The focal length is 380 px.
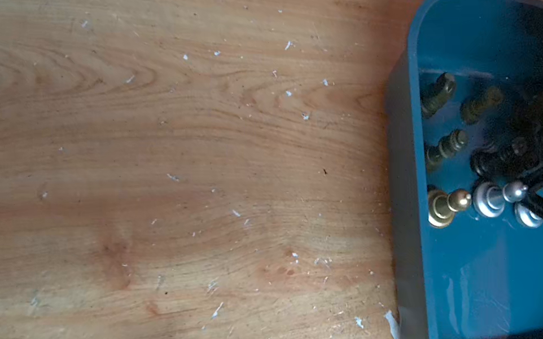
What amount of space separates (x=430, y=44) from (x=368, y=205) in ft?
0.372

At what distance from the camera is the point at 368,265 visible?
0.771ft

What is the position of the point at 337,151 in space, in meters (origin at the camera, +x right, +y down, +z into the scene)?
(0.045, -0.011, 0.252)

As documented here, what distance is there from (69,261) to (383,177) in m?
0.185

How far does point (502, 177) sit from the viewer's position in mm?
250

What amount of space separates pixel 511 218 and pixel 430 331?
13.4 centimetres

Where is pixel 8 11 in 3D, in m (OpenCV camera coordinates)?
(-0.134, -0.075, 0.250)

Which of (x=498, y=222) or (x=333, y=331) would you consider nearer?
(x=333, y=331)

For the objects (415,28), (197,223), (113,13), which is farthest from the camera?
(113,13)

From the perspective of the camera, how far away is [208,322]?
0.713 ft

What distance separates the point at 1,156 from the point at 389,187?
21.3 cm

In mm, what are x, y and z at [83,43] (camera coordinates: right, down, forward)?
(-100, -63, 251)

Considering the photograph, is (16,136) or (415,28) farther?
(16,136)

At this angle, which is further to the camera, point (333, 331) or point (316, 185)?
point (316, 185)

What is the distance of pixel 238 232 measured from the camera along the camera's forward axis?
0.232 m

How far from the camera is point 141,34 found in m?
0.256

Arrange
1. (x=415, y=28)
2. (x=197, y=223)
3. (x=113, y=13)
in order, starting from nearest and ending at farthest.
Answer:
(x=415, y=28) → (x=197, y=223) → (x=113, y=13)

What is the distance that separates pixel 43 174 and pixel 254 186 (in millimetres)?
107

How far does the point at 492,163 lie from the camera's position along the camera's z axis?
253 mm

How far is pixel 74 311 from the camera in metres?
0.214

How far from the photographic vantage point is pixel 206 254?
0.227 metres

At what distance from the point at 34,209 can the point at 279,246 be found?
12.5 cm

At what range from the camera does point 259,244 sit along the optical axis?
23.1cm
